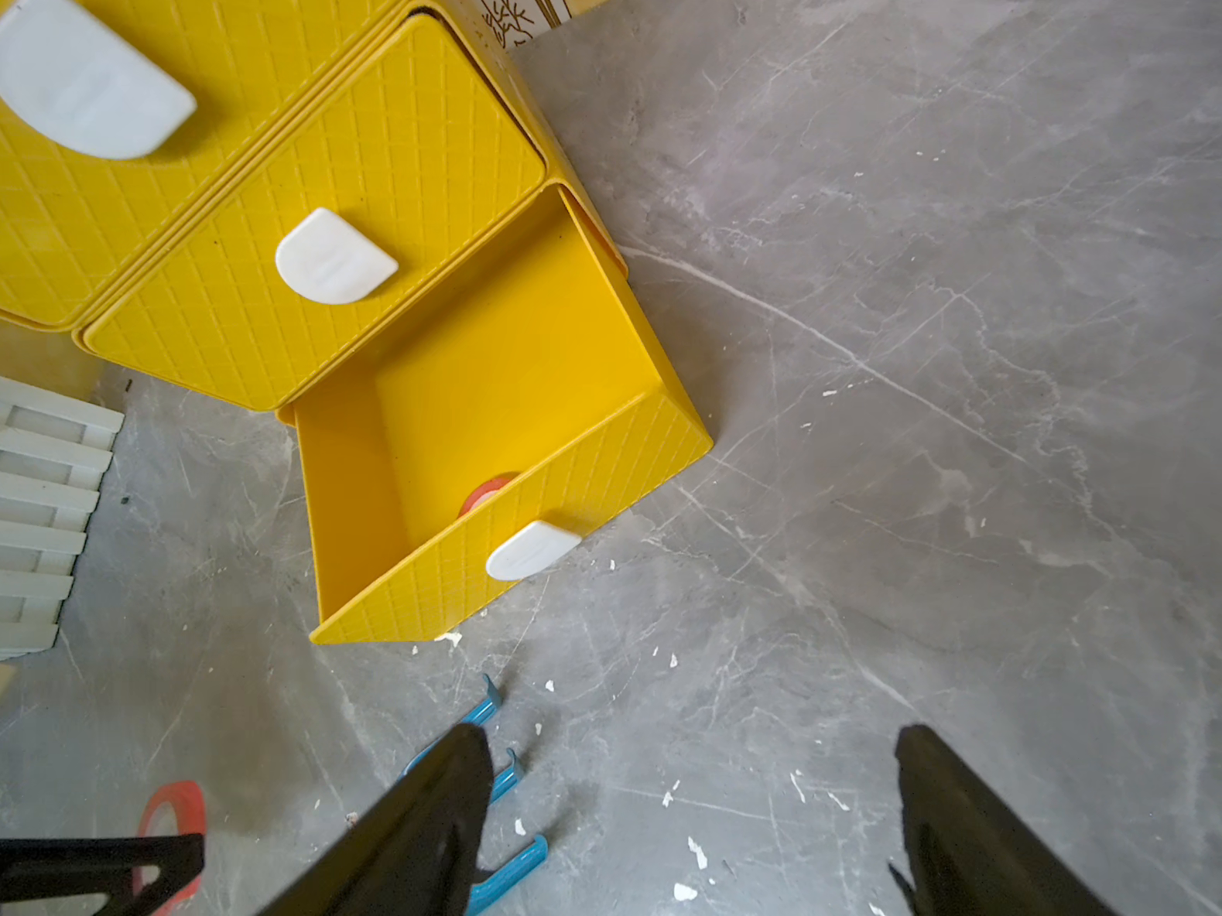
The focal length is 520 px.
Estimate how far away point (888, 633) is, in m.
0.201
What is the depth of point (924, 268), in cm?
24.0
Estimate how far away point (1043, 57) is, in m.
0.249
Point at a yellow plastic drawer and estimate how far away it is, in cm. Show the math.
Location: (415, 156)
Endpoints: (178, 383), (488, 88)
Span in the image = √((488 - 178)² + (383 - 88)²) = 428 px
True span ≈ 18.5 cm
Depth = focal length · true span / span in the image = 520 · 18.5 / 428 = 22.5 cm
